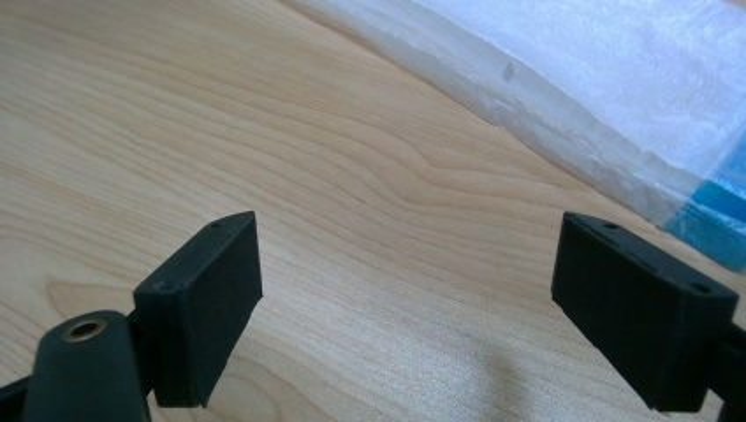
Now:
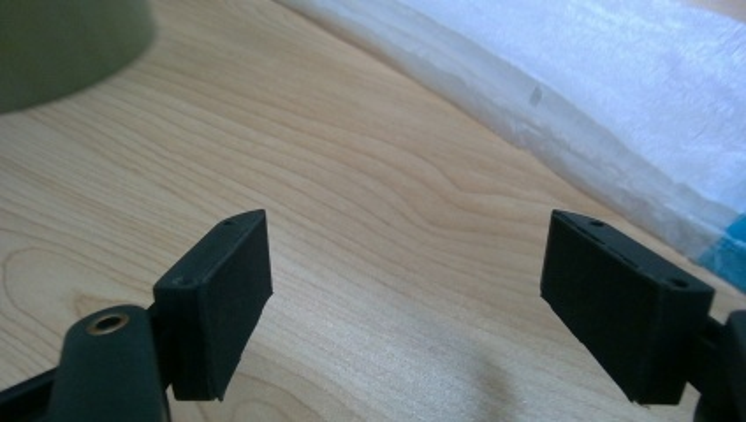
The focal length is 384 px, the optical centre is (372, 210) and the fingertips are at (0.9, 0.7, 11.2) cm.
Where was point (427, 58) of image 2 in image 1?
[402, 38]
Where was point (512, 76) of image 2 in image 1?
[486, 53]
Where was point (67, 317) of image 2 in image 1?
[40, 303]
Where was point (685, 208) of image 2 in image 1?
[652, 176]
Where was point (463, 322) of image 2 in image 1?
[437, 294]
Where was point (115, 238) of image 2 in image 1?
[87, 224]
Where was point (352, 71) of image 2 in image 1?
[328, 53]
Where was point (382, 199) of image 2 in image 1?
[357, 177]
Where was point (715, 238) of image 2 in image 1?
[680, 204]
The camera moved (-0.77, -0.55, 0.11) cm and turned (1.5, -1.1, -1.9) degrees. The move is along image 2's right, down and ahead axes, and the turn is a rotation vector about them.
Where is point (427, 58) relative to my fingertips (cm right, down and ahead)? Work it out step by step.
Same point in image 1: (402, 38)
Lens distortion: small, but there's too little parallax to triangulate reliably
Depth by eye ≈ 25.1 cm
Right of the camera = (x - centre x) · depth / focal length = (427 - 372) · 25.1 / 384 = 3.6 cm
Down from the camera = (y - centre y) · depth / focal length = (58 - 210) · 25.1 / 384 = -9.9 cm
Offset = (right, down, depth) - fingertips = (3.6, -9.9, 25.1) - (0.9, 0.7, 11.2) = (2.7, -10.6, 13.9) cm
Between the fingers? no
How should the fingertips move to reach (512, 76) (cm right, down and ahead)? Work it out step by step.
Same point in image 1: (486, 53)
Lens distortion: small, but there's too little parallax to triangulate reliably
Depth by eye ≈ 23.6 cm
Right of the camera = (x - centre x) · depth / focal length = (512 - 372) · 23.6 / 384 = 8.6 cm
Down from the camera = (y - centre y) · depth / focal length = (76 - 210) · 23.6 / 384 = -8.2 cm
Offset = (right, down, depth) - fingertips = (8.6, -8.2, 23.6) - (0.9, 0.7, 11.2) = (7.7, -8.9, 12.4) cm
Between the fingers? no
